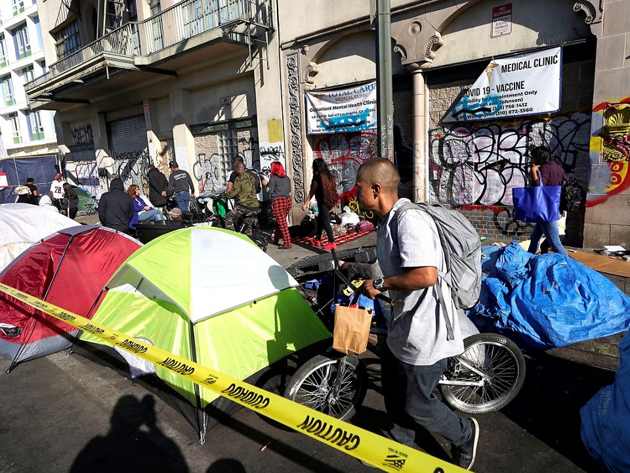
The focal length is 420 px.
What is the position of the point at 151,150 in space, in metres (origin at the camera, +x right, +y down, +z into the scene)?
(-6.09, -3.22, 15.52)

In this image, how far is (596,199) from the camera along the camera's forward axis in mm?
7112

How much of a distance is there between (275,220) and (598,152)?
5915 mm

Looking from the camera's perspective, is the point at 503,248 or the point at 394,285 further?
the point at 503,248

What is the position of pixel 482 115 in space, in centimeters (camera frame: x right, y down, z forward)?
(325, -234, 817)

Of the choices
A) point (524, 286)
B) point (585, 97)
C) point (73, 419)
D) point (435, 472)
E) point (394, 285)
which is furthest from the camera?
point (585, 97)

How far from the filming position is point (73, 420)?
3429 millimetres

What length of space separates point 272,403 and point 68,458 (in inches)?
71.1

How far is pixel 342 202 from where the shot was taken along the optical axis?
10.7m

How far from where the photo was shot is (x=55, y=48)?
19.9 metres

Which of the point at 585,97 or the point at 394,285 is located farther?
the point at 585,97

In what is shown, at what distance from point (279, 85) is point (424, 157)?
14.8 feet

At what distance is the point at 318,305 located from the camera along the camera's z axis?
13.5ft

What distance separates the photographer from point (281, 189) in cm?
852

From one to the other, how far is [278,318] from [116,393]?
1.65 metres

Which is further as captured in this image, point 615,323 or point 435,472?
point 615,323

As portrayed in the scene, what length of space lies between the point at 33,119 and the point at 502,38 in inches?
1268

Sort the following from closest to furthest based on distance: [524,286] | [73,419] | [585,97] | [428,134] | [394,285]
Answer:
[394,285] < [73,419] < [524,286] < [585,97] < [428,134]

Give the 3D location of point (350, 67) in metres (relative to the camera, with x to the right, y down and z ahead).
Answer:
(0.83, -4.01, 9.96)

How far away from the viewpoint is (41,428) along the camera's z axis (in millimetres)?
3334

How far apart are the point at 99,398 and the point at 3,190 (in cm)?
1959

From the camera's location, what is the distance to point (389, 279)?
2262 millimetres

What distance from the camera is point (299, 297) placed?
3.87 m
